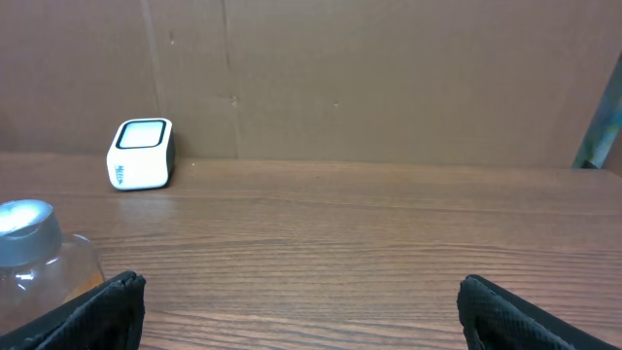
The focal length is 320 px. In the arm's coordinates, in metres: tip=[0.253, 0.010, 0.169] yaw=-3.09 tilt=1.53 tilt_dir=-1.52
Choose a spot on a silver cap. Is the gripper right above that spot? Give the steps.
Silver cap: pixel (31, 234)
Going straight down, the gripper lands: below the picture
Gap right in the picture: about -0.146 m
Gap up in the picture: about 0.063 m
Picture right, in the arm's axes = (cos(yaw), sin(yaw)) = (cos(-3.09), sin(-3.09)) = (-0.999, -0.052)
Picture up, in the arm's axes = (-sin(yaw), cos(yaw)) = (0.052, -0.999)
Move = gap right * picture right + gap up * picture up = -0.146 * (-0.999, -0.052) + 0.063 * (0.052, -0.999) = (0.149, -0.055) m
Goal = tip + move = (0.253, 0.010) + (0.149, -0.055) = (0.402, -0.045) m
Distance to move = sqrt(0.149^2 + (-0.055)^2) = 0.159 m
Lined up (within 0.02 m)? 0.159 >= 0.02, so no
